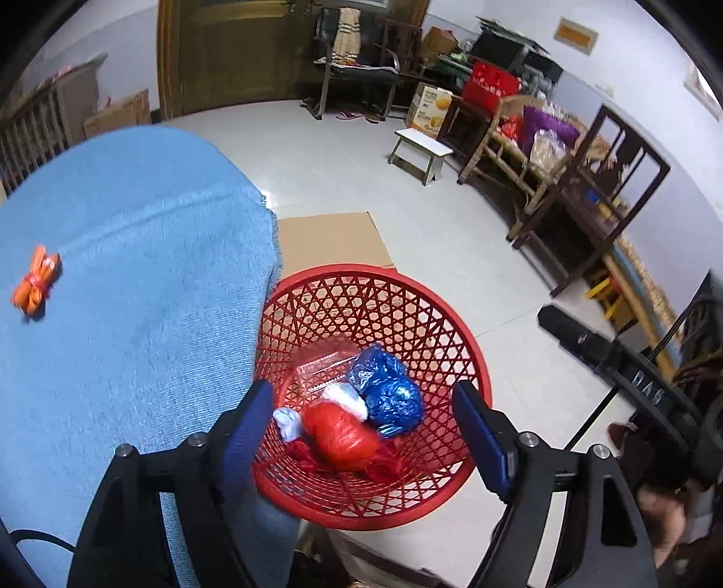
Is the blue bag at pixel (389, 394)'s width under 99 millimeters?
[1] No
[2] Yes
[2] Yes
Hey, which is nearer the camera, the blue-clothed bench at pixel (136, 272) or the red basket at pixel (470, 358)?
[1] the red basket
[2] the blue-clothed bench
[2] the blue-clothed bench
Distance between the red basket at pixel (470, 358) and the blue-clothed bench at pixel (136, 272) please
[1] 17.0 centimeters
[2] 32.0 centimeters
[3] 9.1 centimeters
[2] 32.0 centimeters
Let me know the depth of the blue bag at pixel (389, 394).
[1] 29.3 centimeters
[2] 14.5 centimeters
[1] 29.3 centimeters
